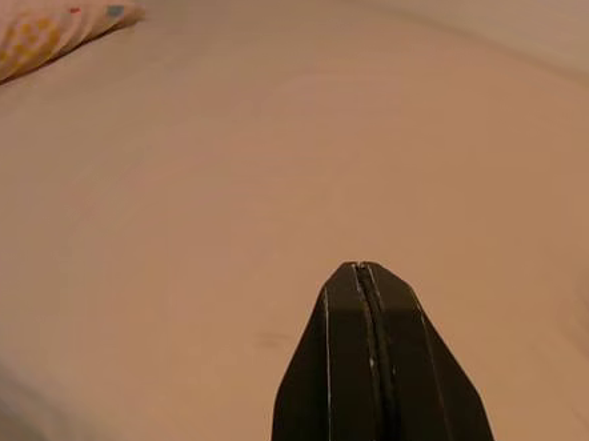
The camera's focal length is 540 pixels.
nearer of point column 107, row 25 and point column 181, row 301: Point column 181, row 301
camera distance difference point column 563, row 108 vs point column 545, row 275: 0.231 metres
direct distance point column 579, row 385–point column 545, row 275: 0.119 metres
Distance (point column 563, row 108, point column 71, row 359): 0.698 metres
